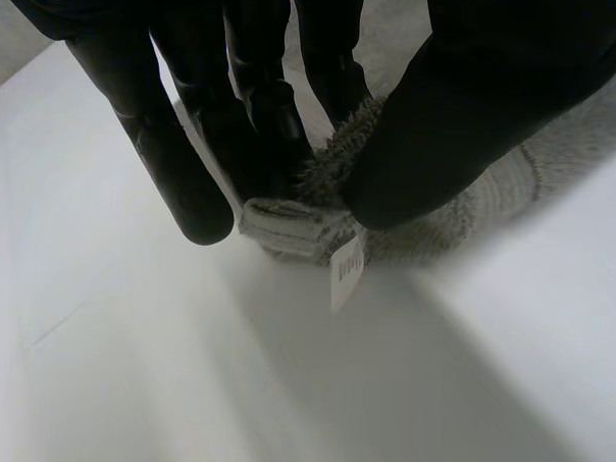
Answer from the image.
**Question:** What depth does the camera see the surface at (513, 397) at in millimetres?
**Answer:** 157 mm from the camera.

**Question:** Distance from camera to the surface at (433, 314): does it exceed 300 mm?
**Answer:** no

**Question:** Camera-to-surface at (101, 228) range in millimetres?
**Answer:** Roughly 325 mm.

**Question:** Need depth of the surface at (579, 221) from the camera. Answer in millimetres.
**Answer:** Close to 176 mm.

**Question:** How far away from the viewer does the surface at (603, 237) sit in millimetres?
**Answer:** The depth is 170 mm.

**Question:** If I'm looking through this camera, how far away is the surface at (509, 442) in millimetres?
**Answer:** Somewhere near 151 mm.

**Question:** In this picture, how far from the camera is the surface at (271, 398) in millimetres?
**Answer:** The surface at (271, 398) sits about 198 mm away.

